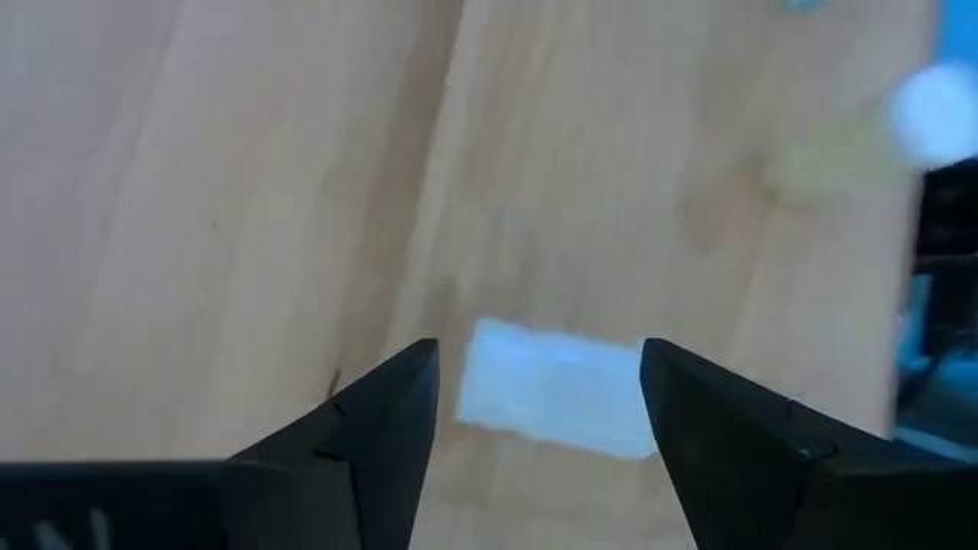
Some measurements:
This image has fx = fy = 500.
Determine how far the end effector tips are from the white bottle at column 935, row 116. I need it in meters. Approximately 0.128 m.
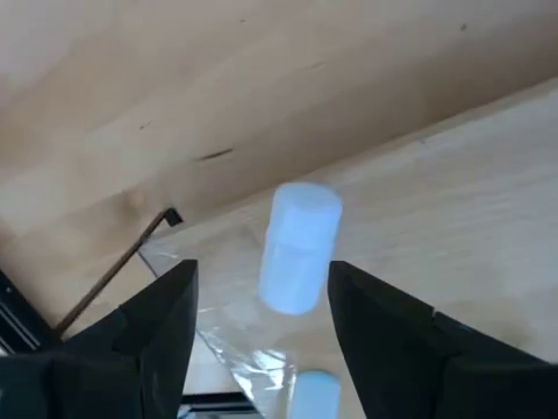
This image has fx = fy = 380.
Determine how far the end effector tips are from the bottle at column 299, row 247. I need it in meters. Approximately 0.071 m.
